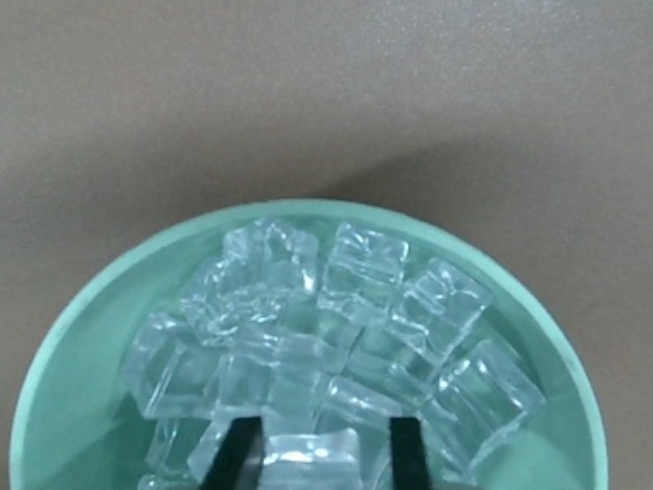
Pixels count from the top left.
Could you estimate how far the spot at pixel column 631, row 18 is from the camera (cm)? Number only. 17.4
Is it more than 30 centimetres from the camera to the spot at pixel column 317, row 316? no
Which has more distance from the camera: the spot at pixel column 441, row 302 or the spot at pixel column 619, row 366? spot at pixel column 619, row 366
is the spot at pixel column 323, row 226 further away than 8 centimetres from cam yes
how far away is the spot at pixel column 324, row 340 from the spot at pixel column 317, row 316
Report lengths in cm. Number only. 0.7
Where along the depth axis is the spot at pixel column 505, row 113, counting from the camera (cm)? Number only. 18.3
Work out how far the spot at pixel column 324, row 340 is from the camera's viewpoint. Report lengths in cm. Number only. 17.2
